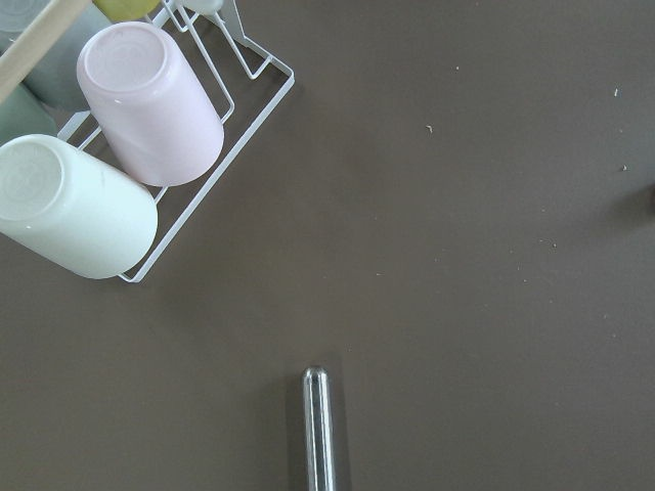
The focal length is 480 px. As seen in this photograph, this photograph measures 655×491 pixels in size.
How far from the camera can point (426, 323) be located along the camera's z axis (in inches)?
15.81

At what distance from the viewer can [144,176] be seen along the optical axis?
1.027 ft

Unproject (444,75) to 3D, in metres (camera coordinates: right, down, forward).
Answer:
(0.105, -0.157, 0.430)

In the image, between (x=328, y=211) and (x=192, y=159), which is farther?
(x=328, y=211)

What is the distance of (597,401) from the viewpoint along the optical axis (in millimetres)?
396

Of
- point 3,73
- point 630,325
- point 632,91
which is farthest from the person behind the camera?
point 632,91

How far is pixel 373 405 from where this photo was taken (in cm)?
39.2

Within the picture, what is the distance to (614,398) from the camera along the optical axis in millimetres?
397

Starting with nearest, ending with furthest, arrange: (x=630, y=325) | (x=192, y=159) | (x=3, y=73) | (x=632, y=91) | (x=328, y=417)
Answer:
(x=3, y=73)
(x=192, y=159)
(x=328, y=417)
(x=630, y=325)
(x=632, y=91)

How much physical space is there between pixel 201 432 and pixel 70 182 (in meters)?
0.232

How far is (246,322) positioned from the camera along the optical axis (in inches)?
15.70

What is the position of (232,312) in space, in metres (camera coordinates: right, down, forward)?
(-0.080, 0.054, 0.400)

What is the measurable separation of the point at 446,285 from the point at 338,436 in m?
0.154

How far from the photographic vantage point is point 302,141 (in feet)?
1.378

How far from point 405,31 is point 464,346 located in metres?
0.287

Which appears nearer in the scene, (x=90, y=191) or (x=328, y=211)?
(x=90, y=191)

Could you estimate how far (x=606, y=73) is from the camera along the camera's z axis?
434mm

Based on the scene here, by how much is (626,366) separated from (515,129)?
0.737 ft

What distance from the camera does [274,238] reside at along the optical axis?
1.340 feet

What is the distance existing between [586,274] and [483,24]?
24.4cm

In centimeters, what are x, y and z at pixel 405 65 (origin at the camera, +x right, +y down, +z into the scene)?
(7.0, -16.5, 43.1)

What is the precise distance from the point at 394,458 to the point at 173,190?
0.291m
